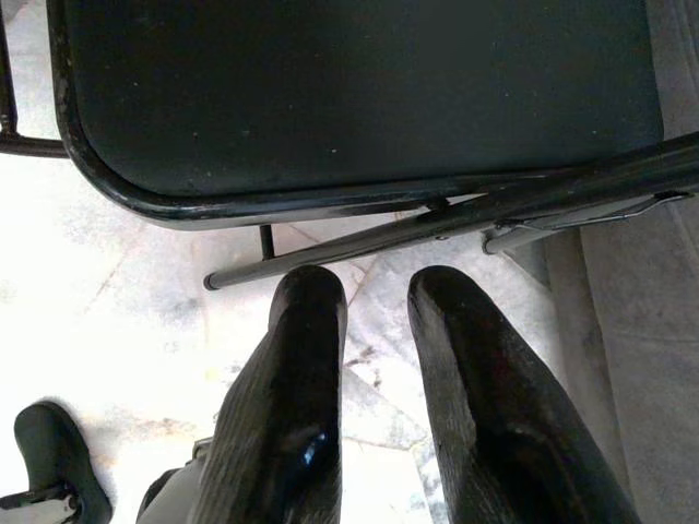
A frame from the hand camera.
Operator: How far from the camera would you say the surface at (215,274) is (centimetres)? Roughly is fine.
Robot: 62 centimetres.
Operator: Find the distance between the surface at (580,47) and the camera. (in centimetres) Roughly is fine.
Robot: 32 centimetres.
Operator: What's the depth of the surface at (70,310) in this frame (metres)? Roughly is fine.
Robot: 0.61 metres.
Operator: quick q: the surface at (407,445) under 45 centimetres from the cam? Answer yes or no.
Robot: No.
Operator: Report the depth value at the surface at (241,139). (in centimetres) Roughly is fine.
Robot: 26 centimetres.
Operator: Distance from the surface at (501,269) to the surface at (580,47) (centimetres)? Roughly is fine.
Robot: 44 centimetres.
